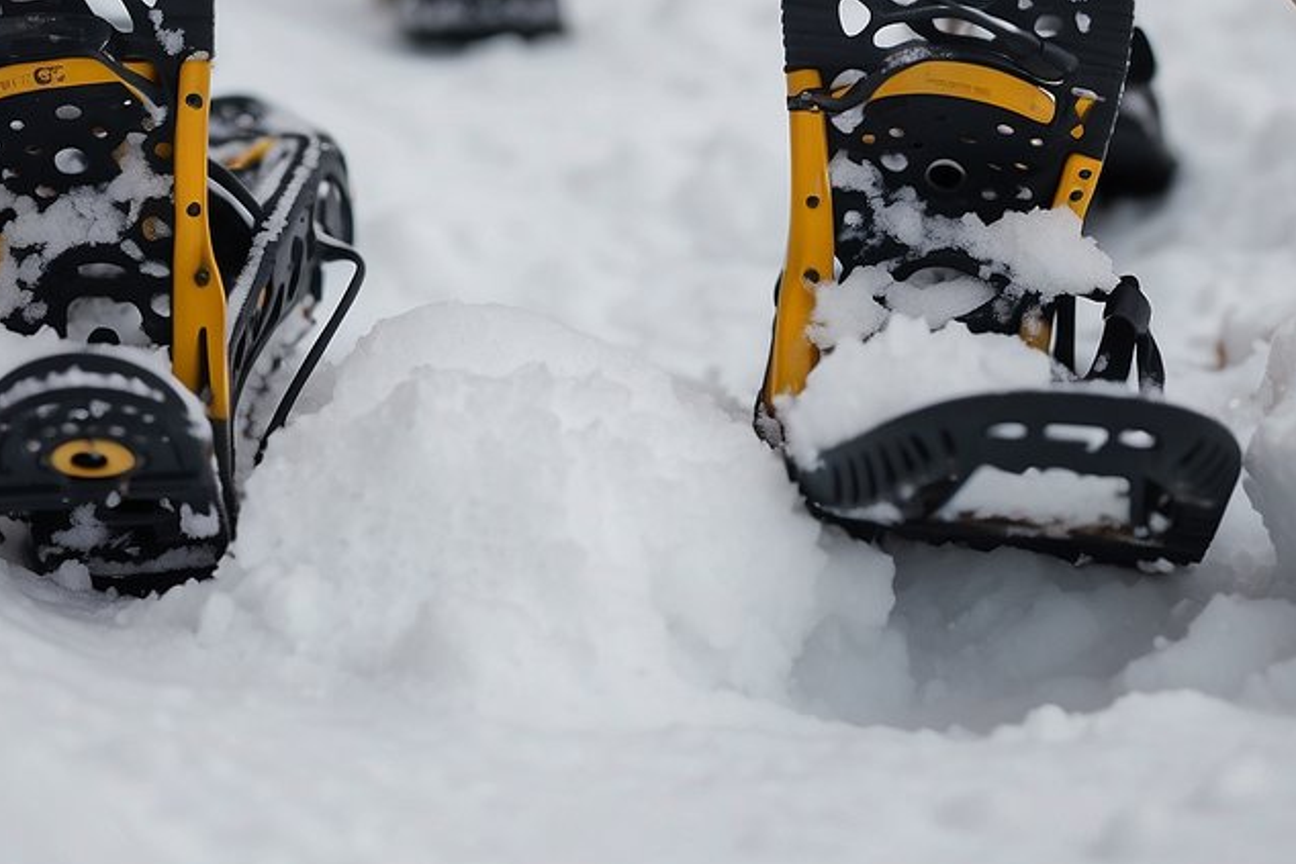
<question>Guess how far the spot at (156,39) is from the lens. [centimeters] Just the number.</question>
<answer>93.8</answer>
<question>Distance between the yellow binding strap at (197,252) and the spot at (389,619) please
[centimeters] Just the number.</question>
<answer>21.2</answer>
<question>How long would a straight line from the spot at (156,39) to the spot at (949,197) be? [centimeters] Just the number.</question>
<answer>42.7</answer>
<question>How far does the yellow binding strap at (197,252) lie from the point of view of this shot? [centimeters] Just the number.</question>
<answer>89.6</answer>
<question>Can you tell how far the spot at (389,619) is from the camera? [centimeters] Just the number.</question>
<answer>82.0</answer>
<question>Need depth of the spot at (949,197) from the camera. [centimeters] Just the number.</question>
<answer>93.8</answer>
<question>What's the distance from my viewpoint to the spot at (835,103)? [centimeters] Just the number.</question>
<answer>91.7</answer>
